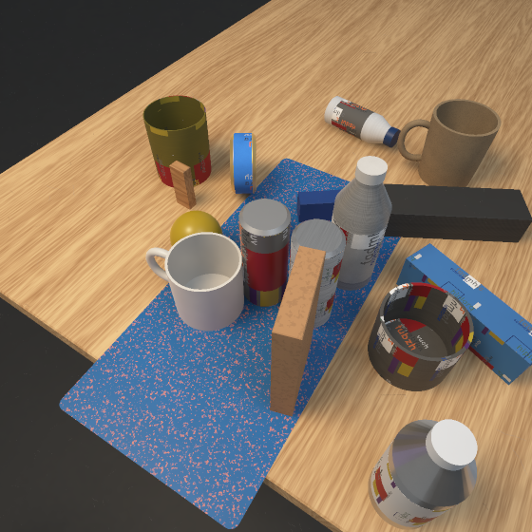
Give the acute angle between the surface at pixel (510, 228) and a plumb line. 0 degrees
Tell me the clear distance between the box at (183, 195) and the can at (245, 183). 5.2 centimeters
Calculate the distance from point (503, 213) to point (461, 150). 10.2 centimeters
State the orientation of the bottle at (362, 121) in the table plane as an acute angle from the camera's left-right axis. 42 degrees
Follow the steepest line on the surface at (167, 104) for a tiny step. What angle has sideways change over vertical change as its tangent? 0 degrees
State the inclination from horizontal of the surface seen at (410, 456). 59 degrees
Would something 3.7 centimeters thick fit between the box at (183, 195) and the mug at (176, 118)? no
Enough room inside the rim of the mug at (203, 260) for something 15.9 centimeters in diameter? no
